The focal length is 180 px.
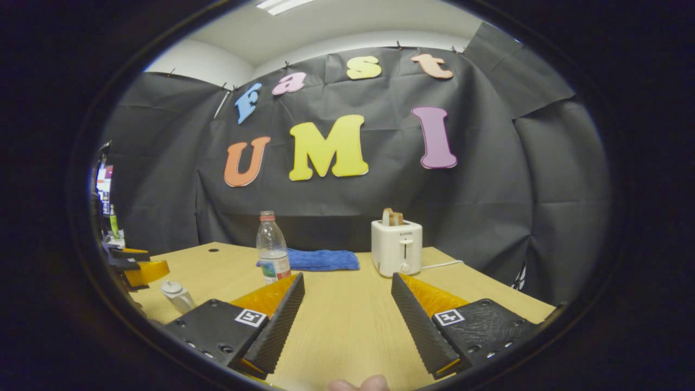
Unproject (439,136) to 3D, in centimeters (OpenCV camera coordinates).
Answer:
(38.9, -35.3, 59.9)

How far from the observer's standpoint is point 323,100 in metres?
0.740

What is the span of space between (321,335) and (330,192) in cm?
60.2

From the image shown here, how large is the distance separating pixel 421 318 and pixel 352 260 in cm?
52.2

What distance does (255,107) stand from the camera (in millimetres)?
859

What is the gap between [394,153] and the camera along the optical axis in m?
0.659

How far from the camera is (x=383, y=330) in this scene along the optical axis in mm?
220

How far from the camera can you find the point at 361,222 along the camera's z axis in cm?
71.0

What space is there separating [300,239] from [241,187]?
1.533 feet

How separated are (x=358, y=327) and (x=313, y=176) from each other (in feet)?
2.168

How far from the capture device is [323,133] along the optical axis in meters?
0.734

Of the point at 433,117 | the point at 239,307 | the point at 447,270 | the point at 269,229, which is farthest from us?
the point at 433,117

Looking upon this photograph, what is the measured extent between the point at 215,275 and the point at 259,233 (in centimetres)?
30.1

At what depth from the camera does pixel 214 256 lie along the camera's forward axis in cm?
60.0

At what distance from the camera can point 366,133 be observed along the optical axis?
27.01 inches

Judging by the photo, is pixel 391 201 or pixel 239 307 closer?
pixel 239 307

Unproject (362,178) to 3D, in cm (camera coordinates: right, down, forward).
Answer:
(7.1, -15.3, 69.5)

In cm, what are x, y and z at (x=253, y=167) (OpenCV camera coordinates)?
(-47.9, -26.7, 82.4)

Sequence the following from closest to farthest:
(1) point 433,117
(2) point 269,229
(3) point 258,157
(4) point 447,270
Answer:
1. (2) point 269,229
2. (4) point 447,270
3. (1) point 433,117
4. (3) point 258,157

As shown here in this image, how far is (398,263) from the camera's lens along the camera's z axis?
0.431 m

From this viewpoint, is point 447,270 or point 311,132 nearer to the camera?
point 447,270

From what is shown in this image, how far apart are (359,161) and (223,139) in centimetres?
96.8
